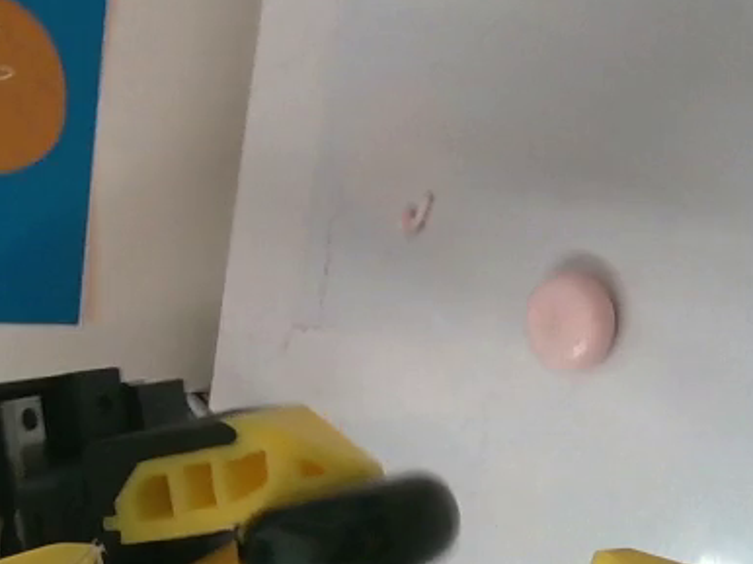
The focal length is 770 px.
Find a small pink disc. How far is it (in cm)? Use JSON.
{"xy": [570, 317], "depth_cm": 36.3}
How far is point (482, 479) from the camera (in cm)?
44.0
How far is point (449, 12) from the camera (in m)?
0.479
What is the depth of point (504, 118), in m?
0.434
